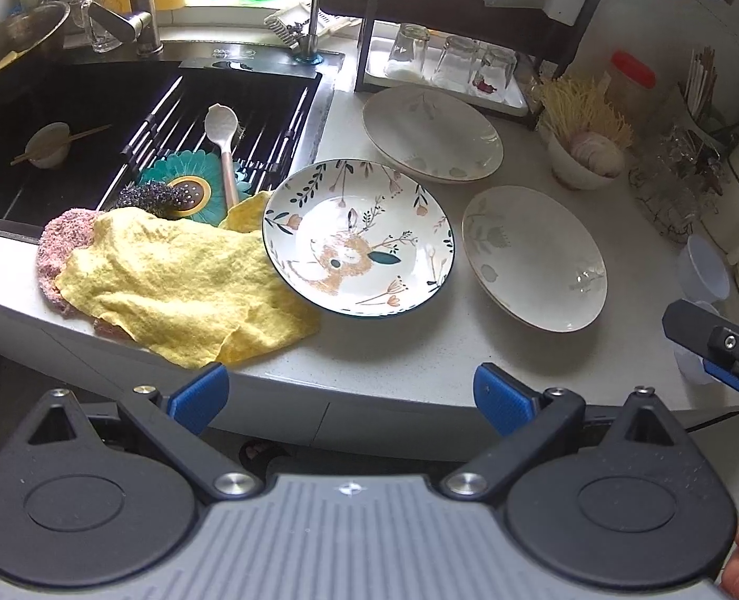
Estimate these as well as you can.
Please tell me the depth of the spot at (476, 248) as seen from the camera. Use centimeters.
About 40.6 centimeters
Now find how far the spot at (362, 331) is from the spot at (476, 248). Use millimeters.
About 155 millimeters
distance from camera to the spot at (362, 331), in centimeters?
About 35.4 centimeters
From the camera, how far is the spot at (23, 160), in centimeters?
About 54.9 centimeters
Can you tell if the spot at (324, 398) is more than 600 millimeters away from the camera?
No
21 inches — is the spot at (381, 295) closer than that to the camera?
Yes
